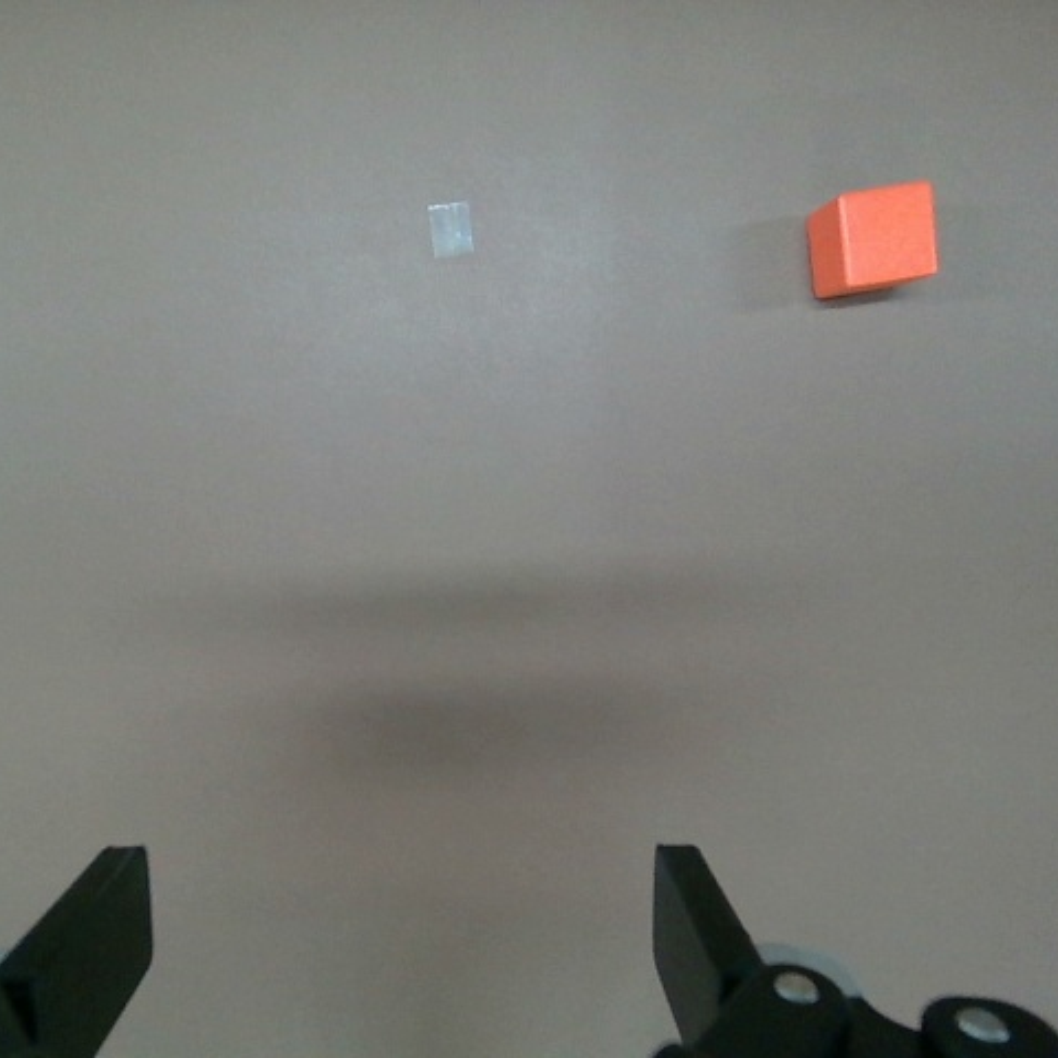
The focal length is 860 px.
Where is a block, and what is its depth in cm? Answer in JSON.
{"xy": [876, 236], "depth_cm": 45.0}
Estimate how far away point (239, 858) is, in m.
0.57
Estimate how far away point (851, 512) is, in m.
0.52
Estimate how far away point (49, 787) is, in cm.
56.8
